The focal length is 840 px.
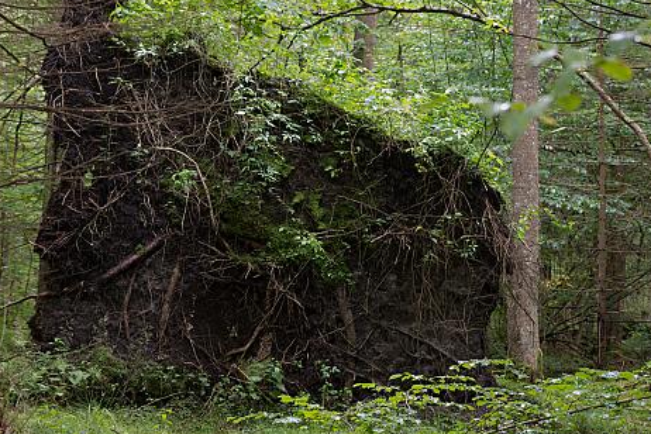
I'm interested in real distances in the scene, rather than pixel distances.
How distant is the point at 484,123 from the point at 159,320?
5711 mm

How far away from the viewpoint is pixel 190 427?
10.4 meters

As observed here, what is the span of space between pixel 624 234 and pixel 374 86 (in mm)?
9418

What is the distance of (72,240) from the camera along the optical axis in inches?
467

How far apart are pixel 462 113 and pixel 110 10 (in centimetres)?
579

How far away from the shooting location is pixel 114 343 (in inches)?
458

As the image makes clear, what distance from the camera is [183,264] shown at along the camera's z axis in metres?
12.0

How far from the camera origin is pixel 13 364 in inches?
375

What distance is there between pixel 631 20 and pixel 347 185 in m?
8.11

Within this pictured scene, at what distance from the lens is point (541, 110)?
245cm

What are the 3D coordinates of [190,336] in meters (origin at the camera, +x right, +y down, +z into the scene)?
(-1.89, 1.67, 11.85)

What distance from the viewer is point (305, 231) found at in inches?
476

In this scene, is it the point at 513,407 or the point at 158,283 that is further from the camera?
the point at 158,283

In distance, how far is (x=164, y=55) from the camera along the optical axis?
12154 mm

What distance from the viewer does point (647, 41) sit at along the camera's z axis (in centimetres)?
363

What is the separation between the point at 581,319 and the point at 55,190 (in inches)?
500

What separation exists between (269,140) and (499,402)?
4990mm

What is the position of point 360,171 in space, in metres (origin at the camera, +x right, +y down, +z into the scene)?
(0.51, -0.69, 12.74)

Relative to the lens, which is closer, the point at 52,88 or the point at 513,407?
the point at 513,407

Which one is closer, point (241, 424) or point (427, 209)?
point (241, 424)

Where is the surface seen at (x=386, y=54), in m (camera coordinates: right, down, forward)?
(1.61, -4.29, 22.16)
